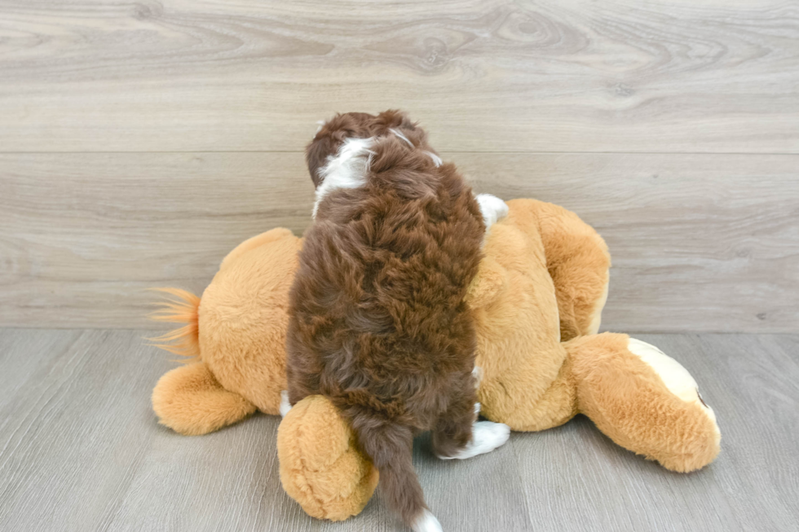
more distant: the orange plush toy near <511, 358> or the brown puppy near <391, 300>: The orange plush toy
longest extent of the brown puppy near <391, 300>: 0.36 m
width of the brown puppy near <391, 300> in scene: 0.16 m
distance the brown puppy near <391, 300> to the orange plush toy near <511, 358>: 0.18 m
